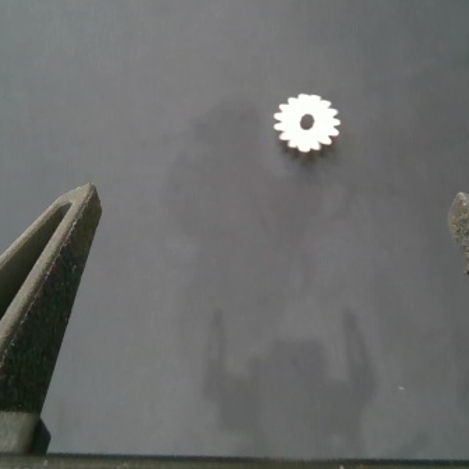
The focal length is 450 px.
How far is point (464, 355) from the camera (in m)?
0.35
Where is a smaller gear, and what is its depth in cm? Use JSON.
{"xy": [307, 119], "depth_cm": 38.4}
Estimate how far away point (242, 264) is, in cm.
39.0
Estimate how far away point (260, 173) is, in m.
0.41
